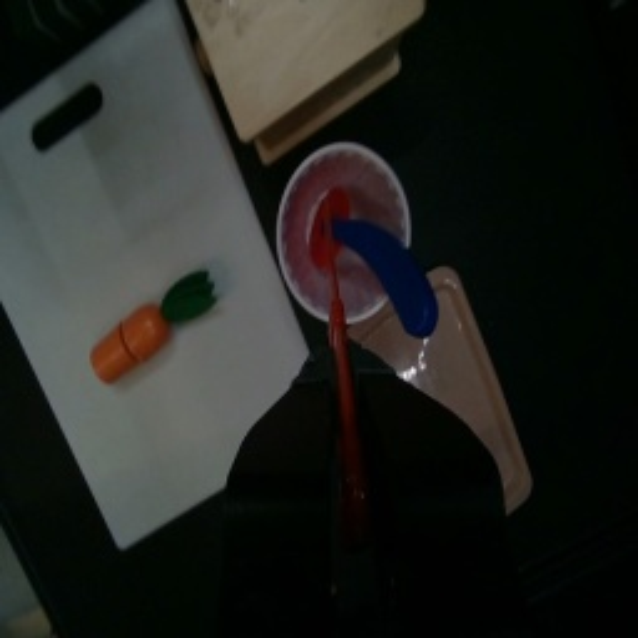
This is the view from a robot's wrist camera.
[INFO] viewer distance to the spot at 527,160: 38.0 centimetres.
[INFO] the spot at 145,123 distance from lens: 37.6 centimetres.
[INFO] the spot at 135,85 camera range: 37.2 centimetres.
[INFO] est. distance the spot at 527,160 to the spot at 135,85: 38.3 centimetres.
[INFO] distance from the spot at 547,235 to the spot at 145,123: 40.4 centimetres.
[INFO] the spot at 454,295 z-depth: 39.6 centimetres.
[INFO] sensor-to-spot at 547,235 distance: 38.9 centimetres.
